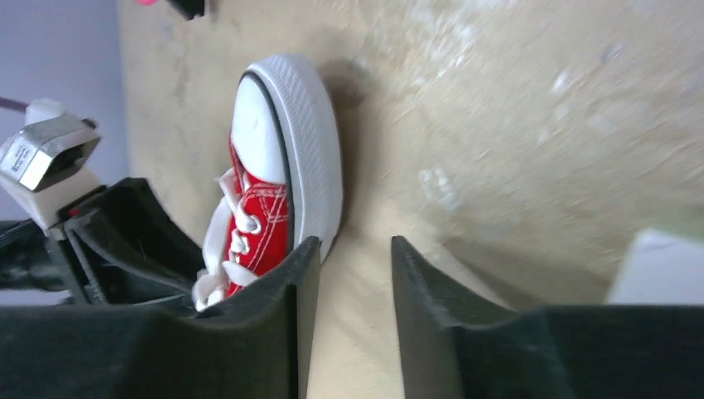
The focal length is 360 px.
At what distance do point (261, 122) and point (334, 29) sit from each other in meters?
0.07

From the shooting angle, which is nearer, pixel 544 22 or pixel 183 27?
pixel 544 22

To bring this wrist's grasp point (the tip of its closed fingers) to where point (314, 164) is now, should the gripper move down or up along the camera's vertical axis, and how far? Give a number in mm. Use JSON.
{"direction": "up", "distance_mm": 34}

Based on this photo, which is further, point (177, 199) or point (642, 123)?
point (177, 199)

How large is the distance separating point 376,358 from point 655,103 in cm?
16.8

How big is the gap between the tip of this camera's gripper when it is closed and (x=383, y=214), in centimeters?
3.2

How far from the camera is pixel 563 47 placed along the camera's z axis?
107mm

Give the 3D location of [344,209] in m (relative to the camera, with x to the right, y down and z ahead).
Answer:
(-0.008, 0.002, 0.199)

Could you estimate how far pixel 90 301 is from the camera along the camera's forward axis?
254mm

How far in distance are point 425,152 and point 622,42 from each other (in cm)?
7.3

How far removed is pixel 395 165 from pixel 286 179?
0.163 feet

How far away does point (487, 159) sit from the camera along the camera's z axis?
13.1 cm

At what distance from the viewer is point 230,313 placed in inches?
2.79

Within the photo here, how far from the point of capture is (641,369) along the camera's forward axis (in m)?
0.03

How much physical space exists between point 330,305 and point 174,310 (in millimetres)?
134

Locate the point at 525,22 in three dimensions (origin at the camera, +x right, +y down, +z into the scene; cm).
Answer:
(5.3, -5.8, 11.4)

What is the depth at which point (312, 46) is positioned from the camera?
0.20m

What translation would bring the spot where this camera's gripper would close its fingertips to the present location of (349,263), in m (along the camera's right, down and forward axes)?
(-0.004, 0.017, 0.054)

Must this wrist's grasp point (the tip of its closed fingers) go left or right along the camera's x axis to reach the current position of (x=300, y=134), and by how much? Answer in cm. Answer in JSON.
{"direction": "left", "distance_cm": 2.3}

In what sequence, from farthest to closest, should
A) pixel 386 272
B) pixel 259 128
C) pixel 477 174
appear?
pixel 386 272 > pixel 259 128 > pixel 477 174

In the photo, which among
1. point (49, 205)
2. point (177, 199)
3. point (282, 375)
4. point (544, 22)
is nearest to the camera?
point (282, 375)

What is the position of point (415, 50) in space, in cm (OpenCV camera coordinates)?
(2.3, -6.4, 14.7)

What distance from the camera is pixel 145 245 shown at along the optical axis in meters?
0.29

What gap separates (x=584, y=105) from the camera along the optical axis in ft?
0.34

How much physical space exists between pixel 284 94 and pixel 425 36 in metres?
0.06

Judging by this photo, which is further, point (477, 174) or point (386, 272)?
point (386, 272)

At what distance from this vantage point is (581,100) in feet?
0.35
